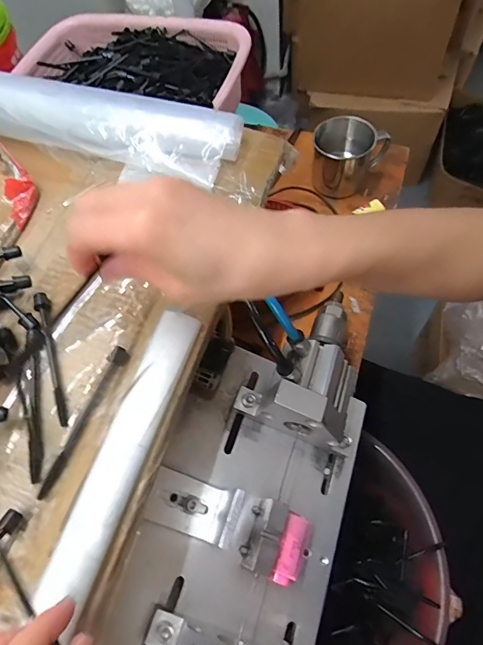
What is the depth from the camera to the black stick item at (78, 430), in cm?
25.4
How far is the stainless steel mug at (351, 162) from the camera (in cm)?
49.4
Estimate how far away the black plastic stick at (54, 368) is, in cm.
27.3
